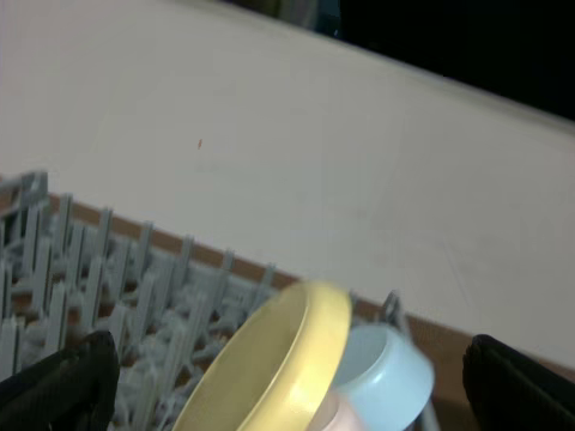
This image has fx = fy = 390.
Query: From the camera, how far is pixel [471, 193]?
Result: 602 mm.
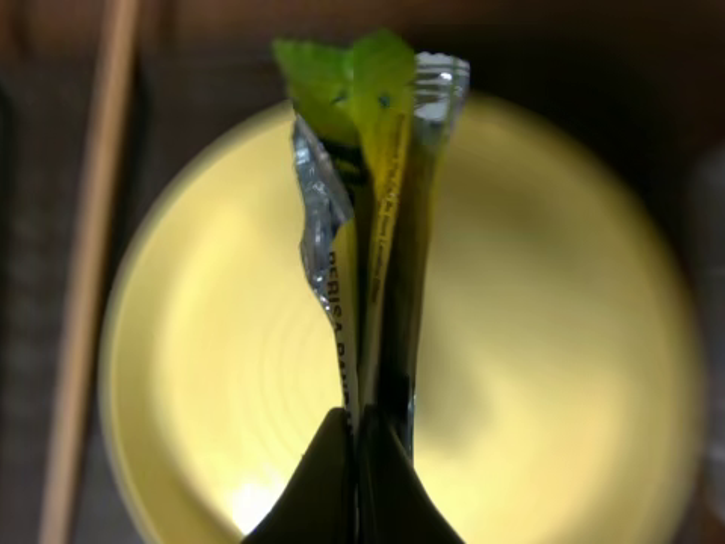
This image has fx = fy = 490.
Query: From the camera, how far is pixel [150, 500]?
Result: 173 mm.
